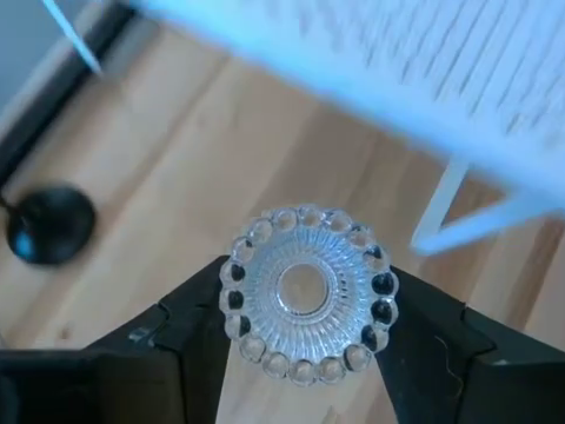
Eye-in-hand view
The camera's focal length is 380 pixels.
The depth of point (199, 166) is 0.307 m.
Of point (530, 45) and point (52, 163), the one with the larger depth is point (52, 163).
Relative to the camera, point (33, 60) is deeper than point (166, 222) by 0.057 m.
